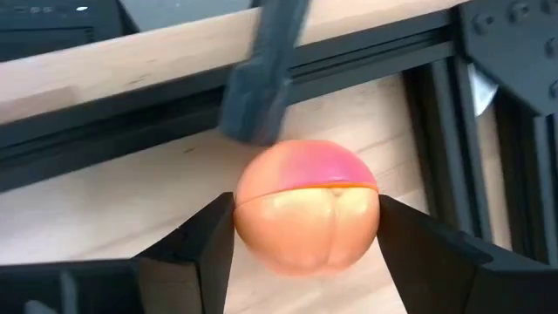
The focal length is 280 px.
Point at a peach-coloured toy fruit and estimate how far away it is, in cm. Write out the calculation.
Position in the image: (307, 212)
Edge pixels: (236, 208), (378, 208)
Apparent size = 378 − 236 = 142 px
Actual size ≈ 4.7 cm
Distance from the camera = focal length × actual size / apparent size = 280 × 4.7 / 142 = 9.3 cm
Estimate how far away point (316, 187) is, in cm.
8.7
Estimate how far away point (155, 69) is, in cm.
11.3
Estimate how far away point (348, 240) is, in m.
0.089
